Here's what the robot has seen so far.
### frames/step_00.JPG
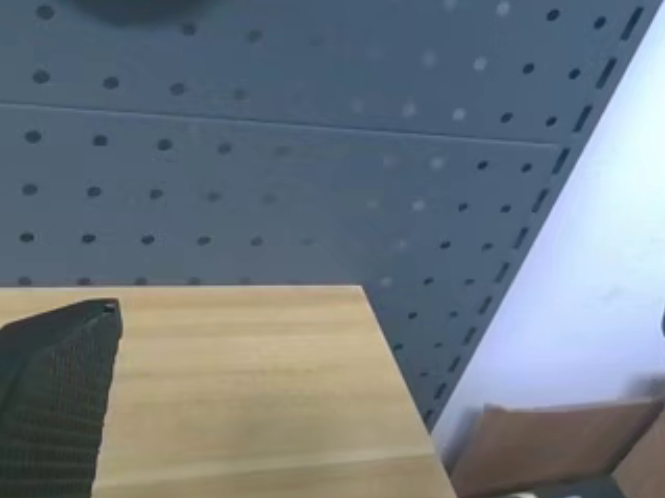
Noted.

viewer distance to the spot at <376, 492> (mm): 327
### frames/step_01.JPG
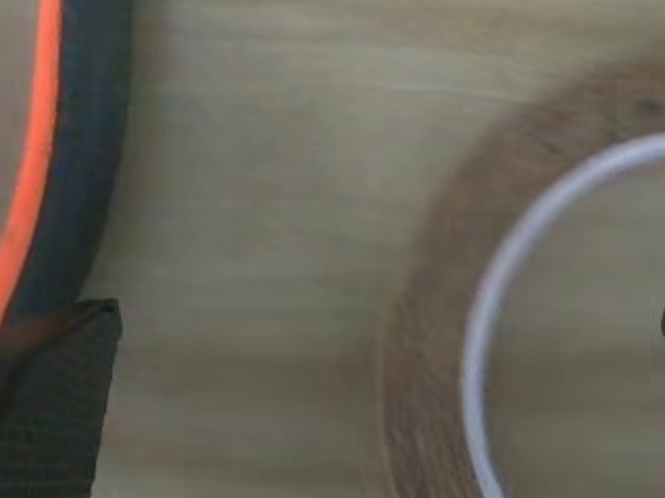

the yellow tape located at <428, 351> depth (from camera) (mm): 126
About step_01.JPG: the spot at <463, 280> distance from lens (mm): 129
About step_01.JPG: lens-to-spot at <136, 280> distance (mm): 128
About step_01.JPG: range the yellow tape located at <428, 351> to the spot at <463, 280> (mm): 13
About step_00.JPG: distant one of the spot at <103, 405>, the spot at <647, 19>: spot at <647, 19>
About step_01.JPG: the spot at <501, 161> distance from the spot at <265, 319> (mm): 46
